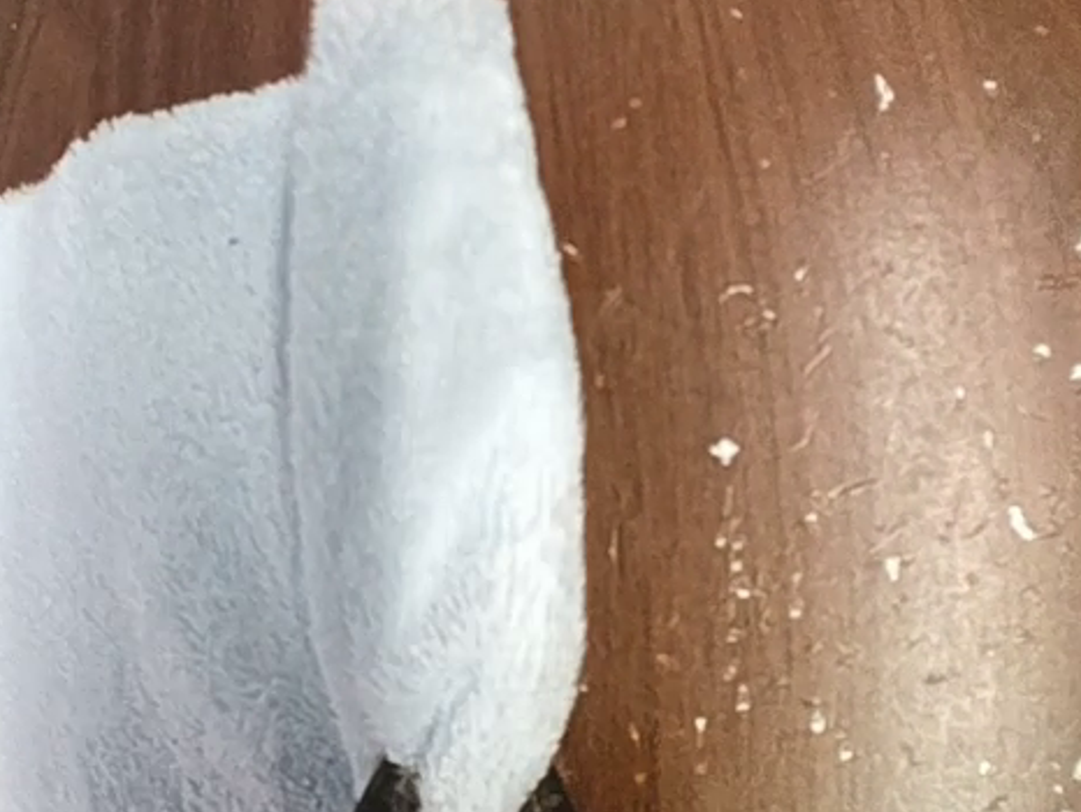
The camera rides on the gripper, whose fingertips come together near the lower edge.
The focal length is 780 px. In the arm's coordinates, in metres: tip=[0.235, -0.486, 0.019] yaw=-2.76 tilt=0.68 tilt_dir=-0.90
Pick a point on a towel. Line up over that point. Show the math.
Towel: at (142, 493)
Where the gripper would land: (466, 794)
Offset right in the picture ≈ -0.050 m
Offset up in the picture ≈ 0.039 m
Picture right, in the arm's axes = (cos(yaw), sin(yaw)) = (cos(-2.76), sin(-2.76)) = (-0.928, -0.372)
Picture up, in the arm's axes = (-sin(yaw), cos(yaw)) = (0.372, -0.928)
Move = offset right × picture right + offset up × picture up = -0.050 × (-0.928, -0.372) + 0.039 × (0.372, -0.928) = (0.061, -0.018) m
New position = tip + move = (0.235, -0.486) + (0.061, -0.018) = (0.296, -0.504) m
Length of the move = √(0.061² + (-0.018)²) = 0.064 m
Lined up before the move (within 0.02 m)? 0.064 ≥ 0.02, so no
